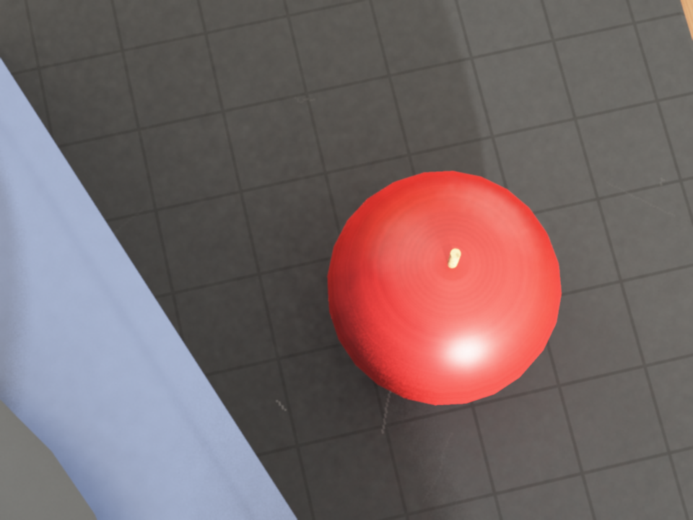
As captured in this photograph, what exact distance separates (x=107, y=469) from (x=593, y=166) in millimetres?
219

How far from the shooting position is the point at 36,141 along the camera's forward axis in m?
0.27

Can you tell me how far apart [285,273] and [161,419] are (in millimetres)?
165

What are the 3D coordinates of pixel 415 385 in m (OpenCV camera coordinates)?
(0.018, 0.033, 0.372)

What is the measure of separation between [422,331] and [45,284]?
0.12 m

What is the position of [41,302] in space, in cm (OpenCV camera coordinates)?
(-5.6, 0.8, 26.2)

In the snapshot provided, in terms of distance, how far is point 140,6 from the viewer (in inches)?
17.25

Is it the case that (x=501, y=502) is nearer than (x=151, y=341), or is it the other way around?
(x=151, y=341)

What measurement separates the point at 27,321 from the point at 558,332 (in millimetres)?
197

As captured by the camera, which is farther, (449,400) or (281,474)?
(281,474)

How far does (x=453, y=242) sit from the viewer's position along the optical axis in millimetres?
362

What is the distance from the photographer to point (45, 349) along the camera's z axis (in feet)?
0.85

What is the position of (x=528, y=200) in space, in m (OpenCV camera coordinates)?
(0.054, -0.018, 0.426)

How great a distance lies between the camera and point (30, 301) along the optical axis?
26.2cm

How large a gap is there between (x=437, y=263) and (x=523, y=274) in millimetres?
23

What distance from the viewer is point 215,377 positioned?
0.41 m

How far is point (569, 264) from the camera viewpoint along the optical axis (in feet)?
1.38

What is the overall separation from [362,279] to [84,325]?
0.12 meters

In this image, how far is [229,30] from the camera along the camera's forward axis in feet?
1.43

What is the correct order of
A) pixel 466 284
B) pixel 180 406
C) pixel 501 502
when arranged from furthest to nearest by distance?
pixel 501 502 → pixel 466 284 → pixel 180 406

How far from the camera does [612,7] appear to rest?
440 mm

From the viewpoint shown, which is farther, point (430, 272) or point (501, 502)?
point (501, 502)

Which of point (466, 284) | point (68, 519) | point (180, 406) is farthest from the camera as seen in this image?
point (466, 284)
